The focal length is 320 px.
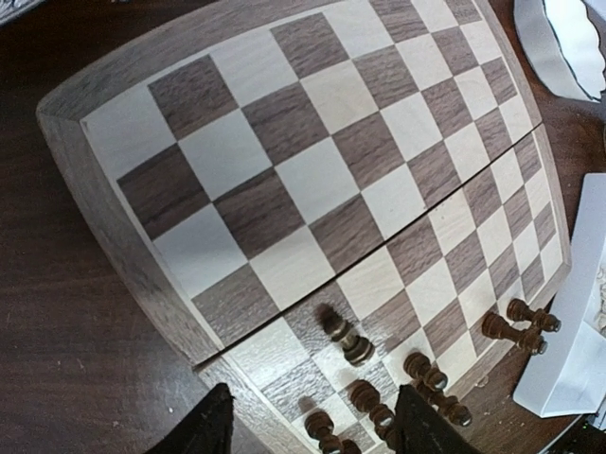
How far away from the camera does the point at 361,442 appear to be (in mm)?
170

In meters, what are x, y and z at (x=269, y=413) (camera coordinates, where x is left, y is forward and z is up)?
(0.022, 0.147, -0.092)

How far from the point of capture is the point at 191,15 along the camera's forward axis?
11.5 centimetres

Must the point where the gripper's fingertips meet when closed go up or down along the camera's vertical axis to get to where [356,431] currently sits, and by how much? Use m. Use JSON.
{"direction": "down", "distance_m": 0.066}

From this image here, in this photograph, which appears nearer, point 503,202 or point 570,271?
point 503,202

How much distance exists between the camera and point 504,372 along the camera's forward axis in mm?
248

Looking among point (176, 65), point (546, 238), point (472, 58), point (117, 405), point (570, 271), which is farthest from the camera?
point (570, 271)

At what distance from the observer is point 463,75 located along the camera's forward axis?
0.538ft

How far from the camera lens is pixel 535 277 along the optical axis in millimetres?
208

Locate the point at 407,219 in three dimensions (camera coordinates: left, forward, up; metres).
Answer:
(-0.049, 0.159, 0.008)

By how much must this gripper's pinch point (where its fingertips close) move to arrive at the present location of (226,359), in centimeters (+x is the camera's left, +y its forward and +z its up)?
(4.1, 4.4, -0.4)

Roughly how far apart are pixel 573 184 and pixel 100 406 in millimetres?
447

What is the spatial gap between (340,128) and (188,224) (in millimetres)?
81

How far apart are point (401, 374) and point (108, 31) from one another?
25.5 cm

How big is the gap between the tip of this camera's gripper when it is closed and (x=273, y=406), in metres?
0.068

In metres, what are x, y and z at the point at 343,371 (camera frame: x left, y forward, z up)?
(-0.017, 0.158, -0.071)

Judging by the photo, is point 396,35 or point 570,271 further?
point 570,271

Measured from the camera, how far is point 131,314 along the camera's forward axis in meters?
0.144

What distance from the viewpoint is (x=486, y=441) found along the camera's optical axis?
260mm

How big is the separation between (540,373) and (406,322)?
0.207 m

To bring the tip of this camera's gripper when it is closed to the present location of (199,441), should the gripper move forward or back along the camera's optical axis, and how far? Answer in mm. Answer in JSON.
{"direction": "back", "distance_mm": 30}

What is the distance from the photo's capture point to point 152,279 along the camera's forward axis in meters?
0.123

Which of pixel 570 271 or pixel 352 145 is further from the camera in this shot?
pixel 570 271

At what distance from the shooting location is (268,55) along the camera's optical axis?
128mm

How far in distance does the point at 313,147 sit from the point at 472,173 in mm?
100

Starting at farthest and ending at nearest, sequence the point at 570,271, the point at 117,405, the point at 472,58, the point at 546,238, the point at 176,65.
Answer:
the point at 570,271 → the point at 546,238 → the point at 472,58 → the point at 117,405 → the point at 176,65

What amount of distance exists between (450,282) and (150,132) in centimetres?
17.5
